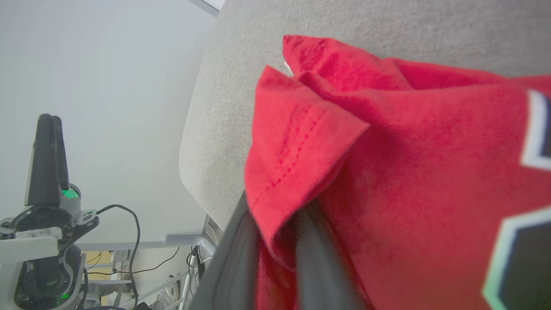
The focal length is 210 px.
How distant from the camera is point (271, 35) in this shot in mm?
243

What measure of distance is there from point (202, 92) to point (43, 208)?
293 mm

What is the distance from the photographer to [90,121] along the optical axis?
0.597 meters

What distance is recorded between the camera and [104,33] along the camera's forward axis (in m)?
0.536

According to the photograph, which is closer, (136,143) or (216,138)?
(216,138)

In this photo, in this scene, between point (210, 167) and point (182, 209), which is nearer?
point (210, 167)

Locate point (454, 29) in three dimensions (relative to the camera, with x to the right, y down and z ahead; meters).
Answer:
(0.092, -0.063, 0.103)

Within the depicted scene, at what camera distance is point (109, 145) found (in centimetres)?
65.3

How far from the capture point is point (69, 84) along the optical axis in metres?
0.536

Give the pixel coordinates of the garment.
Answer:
(408,150)

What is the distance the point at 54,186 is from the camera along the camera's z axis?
19.2 centimetres

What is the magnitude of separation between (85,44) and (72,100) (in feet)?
0.502

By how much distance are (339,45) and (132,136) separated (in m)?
0.732

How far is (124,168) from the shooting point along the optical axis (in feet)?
2.316

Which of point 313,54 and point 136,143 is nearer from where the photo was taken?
point 313,54

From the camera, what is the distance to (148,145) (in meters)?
0.710

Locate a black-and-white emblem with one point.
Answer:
(529, 258)

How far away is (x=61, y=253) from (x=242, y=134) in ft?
0.724

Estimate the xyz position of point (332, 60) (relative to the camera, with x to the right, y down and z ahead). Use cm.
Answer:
(4.1, -6.5, 14.7)
